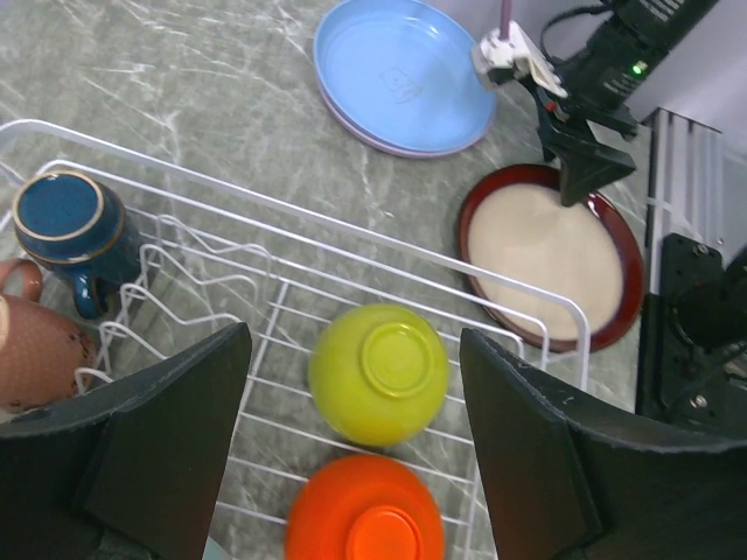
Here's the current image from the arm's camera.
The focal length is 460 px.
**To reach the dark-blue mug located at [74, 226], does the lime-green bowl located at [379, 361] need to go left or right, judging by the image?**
Left.

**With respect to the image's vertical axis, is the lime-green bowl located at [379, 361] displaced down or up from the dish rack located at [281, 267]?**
Down.

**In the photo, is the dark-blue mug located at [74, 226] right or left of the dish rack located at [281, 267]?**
Left.

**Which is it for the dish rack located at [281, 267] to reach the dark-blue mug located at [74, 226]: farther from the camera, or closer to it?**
Closer.

